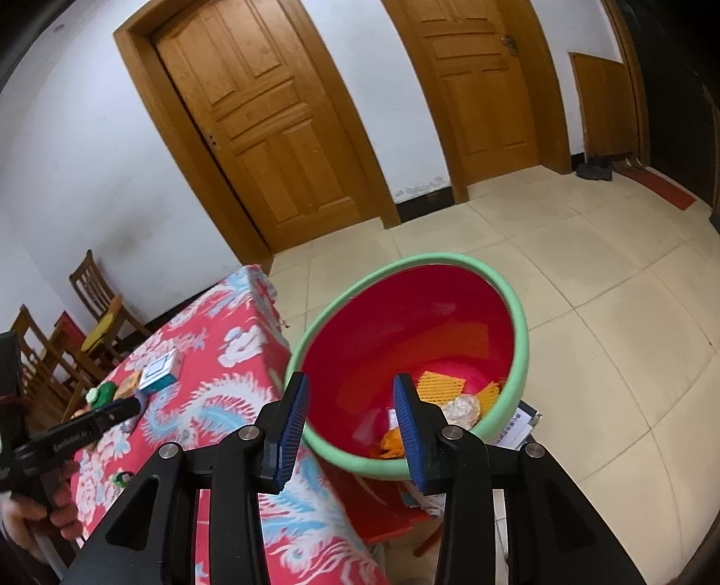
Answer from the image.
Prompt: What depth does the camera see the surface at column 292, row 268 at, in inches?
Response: 65.5 inches

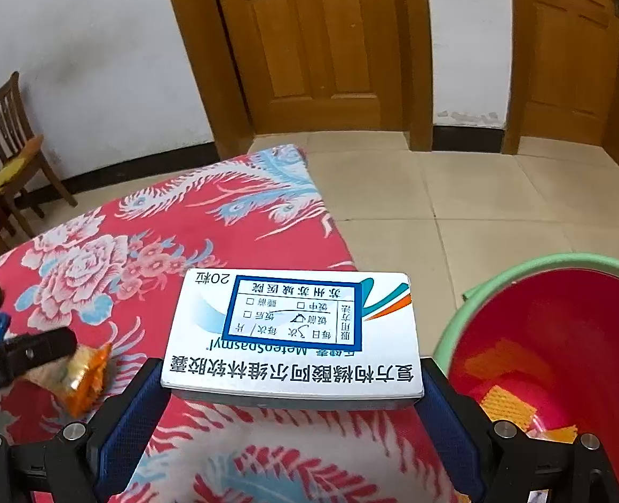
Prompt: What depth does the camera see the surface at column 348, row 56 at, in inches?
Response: 51.9 inches

